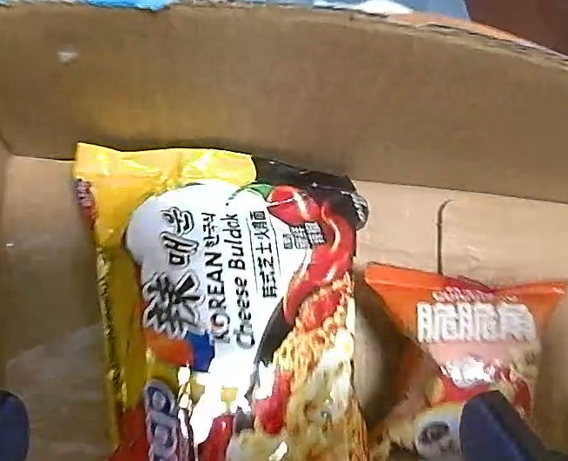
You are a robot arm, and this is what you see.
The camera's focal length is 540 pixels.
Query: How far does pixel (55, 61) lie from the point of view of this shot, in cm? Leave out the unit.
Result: 16.7
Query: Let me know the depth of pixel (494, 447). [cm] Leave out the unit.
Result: 9.8
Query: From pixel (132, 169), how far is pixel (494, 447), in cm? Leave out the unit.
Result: 17.1
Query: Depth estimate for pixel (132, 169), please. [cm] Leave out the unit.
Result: 21.2
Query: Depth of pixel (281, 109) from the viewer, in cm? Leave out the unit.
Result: 20.4
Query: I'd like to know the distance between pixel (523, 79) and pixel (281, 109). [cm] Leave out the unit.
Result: 9.4
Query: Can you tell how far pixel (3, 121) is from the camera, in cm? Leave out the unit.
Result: 20.3
